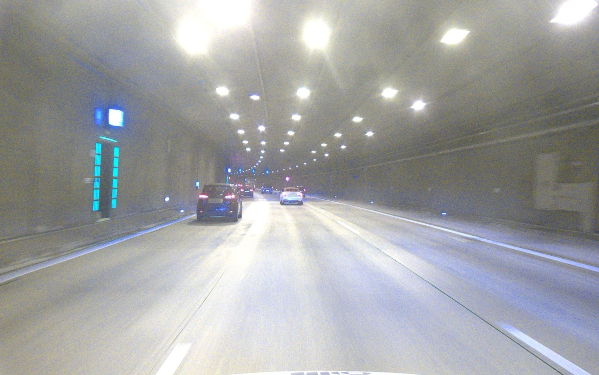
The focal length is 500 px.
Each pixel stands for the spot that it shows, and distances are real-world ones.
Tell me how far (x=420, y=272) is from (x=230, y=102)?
16.1 meters

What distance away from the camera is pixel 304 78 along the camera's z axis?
1760cm

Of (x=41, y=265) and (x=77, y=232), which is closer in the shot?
(x=41, y=265)

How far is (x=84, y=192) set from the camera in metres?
15.4

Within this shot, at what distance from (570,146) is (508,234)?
3.80 m

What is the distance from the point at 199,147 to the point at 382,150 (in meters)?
17.5

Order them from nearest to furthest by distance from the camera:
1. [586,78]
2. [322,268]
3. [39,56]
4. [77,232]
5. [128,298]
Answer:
1. [128,298]
2. [322,268]
3. [39,56]
4. [77,232]
5. [586,78]

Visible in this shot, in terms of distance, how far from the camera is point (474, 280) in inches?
335

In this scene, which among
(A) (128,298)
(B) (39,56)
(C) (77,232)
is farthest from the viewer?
(C) (77,232)

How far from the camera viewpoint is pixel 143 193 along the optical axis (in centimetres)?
2221

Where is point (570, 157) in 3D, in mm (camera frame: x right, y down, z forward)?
(9320, -885, 17631)

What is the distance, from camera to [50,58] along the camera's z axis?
41.9 feet

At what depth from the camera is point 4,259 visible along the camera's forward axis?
950 centimetres

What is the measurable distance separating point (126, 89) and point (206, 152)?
24119 mm

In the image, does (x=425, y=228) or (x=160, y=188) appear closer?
(x=425, y=228)

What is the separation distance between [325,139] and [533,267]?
30274 mm

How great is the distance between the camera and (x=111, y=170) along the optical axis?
18.0m

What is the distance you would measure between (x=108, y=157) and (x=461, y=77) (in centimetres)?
1231

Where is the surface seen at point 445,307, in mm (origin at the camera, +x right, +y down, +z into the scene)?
(1818, 1504, 6488)

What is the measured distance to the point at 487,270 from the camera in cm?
951

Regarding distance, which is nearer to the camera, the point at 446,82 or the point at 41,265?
the point at 41,265

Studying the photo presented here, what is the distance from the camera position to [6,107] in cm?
1097

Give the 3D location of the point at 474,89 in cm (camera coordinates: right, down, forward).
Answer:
(600, -320, 1780)
